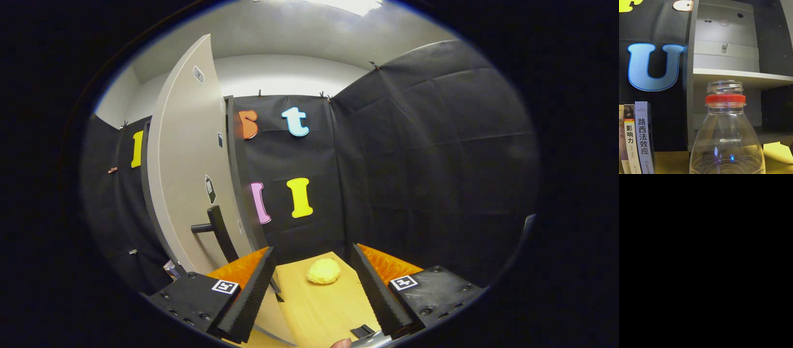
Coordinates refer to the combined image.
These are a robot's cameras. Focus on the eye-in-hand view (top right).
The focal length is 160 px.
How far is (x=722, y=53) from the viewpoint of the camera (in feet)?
2.320

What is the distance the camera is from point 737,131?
9.8 centimetres

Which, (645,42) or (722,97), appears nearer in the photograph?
(722,97)

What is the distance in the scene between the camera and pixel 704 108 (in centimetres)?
63.8

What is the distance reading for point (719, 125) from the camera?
0.101 metres

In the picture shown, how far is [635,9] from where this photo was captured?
83.4 centimetres

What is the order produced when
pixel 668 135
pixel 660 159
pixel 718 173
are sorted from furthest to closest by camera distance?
1. pixel 668 135
2. pixel 660 159
3. pixel 718 173

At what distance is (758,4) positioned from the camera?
0.741 meters

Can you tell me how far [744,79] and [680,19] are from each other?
2.347ft

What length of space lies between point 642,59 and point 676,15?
0.398m

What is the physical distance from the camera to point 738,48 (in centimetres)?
73.1

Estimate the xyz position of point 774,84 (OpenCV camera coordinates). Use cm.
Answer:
(24.2, -1.5, 51.5)

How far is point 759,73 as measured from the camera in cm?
40.9

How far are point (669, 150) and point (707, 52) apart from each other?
57.5cm

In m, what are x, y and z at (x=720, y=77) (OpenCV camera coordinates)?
(0.038, -0.028, 0.414)

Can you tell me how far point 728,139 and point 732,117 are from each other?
0.69 inches

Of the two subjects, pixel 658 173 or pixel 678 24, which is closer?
pixel 658 173
